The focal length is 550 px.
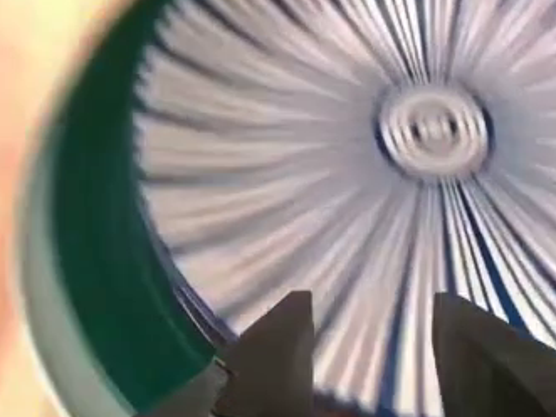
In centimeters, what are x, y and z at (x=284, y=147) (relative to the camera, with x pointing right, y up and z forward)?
(0.3, 2.1, 18.6)

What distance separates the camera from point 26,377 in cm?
20.8

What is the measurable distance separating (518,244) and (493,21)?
0.304 ft

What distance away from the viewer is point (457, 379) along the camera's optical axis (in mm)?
87

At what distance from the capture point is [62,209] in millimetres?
194

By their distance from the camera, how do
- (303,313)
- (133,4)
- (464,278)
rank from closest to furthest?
(303,313) → (464,278) → (133,4)

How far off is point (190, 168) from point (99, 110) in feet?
0.167

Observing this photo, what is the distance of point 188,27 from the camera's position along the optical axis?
0.673 ft

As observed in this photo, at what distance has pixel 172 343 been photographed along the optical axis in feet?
0.560

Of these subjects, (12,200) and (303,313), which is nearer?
(303,313)

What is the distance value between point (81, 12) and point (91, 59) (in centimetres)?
7.4

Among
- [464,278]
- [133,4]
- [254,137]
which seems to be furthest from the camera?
[133,4]

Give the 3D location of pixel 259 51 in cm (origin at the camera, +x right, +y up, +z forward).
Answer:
(-0.6, 5.8, 20.4)

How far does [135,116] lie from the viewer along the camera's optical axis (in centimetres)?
18.9

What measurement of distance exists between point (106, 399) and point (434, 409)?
99mm

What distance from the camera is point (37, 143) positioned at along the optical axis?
24.6 centimetres

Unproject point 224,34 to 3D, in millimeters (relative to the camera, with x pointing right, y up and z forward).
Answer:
(-19, 64, 205)

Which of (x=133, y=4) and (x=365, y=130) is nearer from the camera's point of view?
(x=365, y=130)

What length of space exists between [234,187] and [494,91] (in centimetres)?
10.1

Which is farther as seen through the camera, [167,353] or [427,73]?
[427,73]

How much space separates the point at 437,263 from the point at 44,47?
0.211 m

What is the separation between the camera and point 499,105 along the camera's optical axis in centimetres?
19.2

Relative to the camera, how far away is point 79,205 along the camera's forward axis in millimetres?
194
